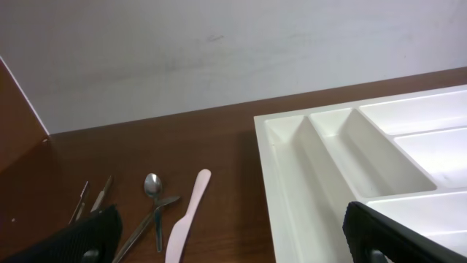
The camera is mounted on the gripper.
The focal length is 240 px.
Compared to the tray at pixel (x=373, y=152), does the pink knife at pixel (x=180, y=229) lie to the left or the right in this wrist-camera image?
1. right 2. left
2

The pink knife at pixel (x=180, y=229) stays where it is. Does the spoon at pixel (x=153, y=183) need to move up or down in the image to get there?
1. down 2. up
1

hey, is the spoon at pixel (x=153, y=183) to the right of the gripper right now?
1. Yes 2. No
2

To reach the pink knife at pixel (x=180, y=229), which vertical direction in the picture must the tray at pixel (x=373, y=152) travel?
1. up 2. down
2

